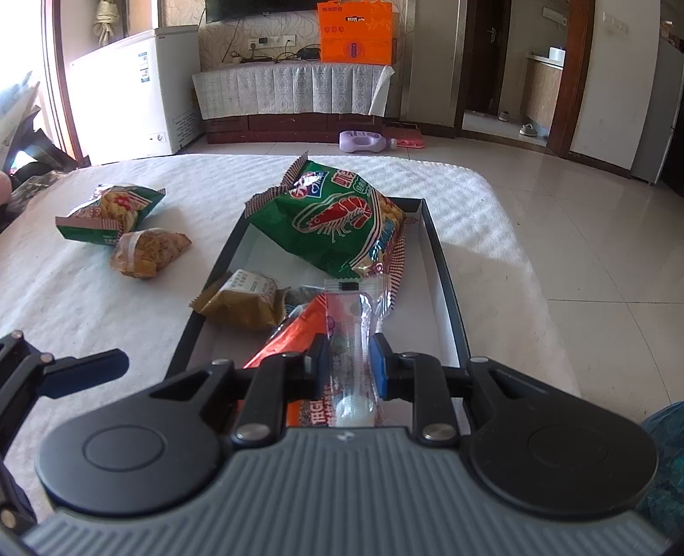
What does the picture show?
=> A robot gripper is held over a tray of snack packets on a cloth-covered table in a home.
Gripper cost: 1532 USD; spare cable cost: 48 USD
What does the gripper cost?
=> 1532 USD
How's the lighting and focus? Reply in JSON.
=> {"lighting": "daylight, very bright at left", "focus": "mostly clear"}
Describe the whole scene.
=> A black gripper reaches over a tray of packaged snacks on a table with a white cloth, with two more packets lying to the left. Behind the table is a tiled room with a white chest freezer, a cloth-covered stand holding an orange box, and an open doorway on the right.
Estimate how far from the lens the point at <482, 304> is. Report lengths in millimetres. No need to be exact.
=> 255 millimeters
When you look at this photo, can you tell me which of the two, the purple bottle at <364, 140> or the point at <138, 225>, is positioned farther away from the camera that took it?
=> The purple bottle at <364, 140>
